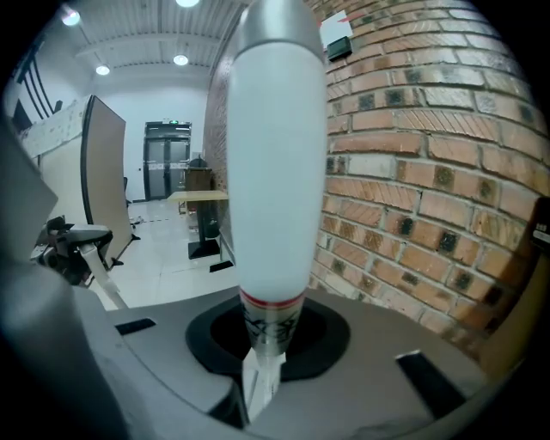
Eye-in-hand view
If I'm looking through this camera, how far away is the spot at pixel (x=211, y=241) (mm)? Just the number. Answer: 1708
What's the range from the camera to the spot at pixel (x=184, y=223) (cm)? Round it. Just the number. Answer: 228
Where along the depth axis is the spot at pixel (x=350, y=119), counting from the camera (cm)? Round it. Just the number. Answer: 26
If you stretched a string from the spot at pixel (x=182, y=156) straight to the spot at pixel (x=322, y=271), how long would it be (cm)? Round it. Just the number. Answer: 581
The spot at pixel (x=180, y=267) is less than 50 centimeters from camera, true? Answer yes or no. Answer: no
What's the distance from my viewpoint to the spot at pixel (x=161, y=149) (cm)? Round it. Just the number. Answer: 367
